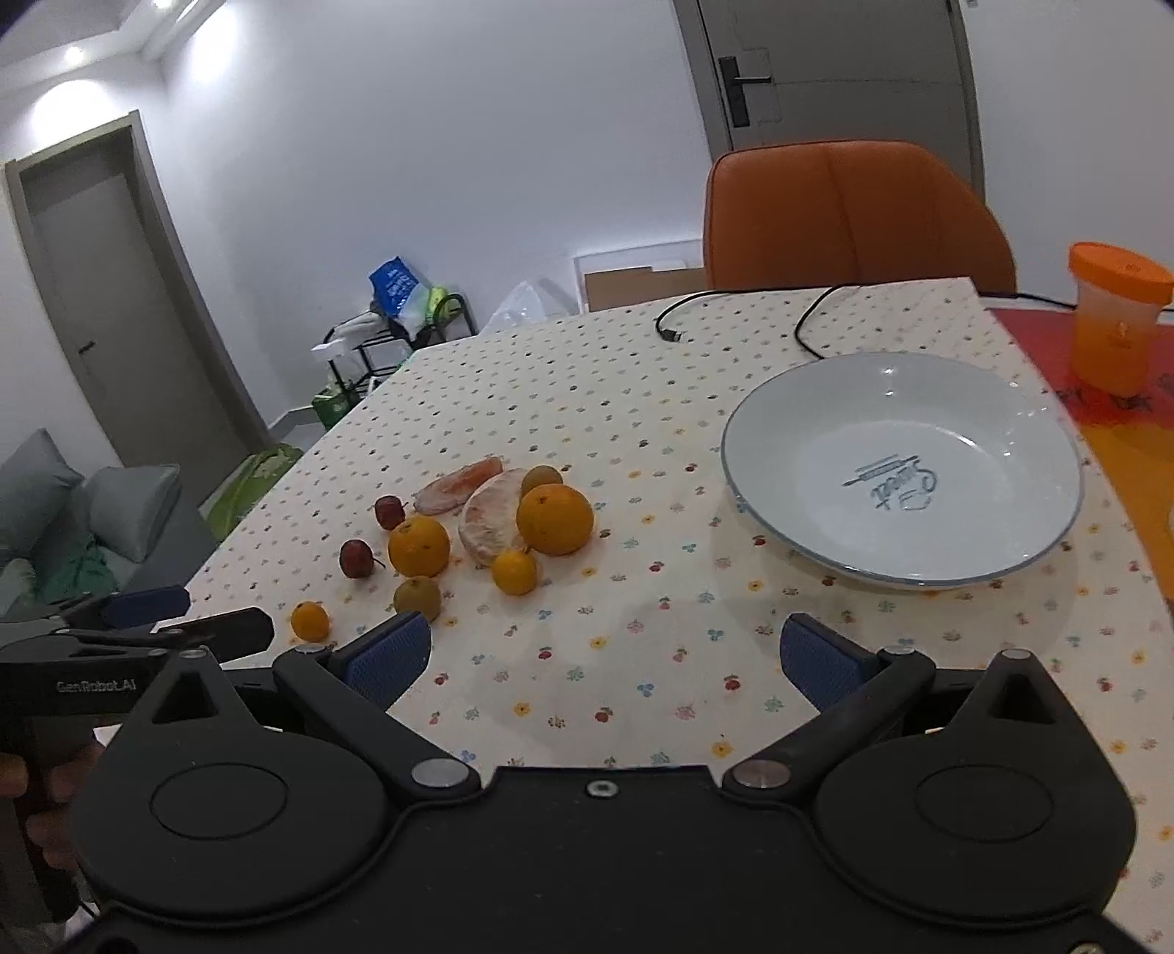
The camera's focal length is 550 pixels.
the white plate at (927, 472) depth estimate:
28.1 centimeters.
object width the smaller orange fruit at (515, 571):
2.6 centimeters.
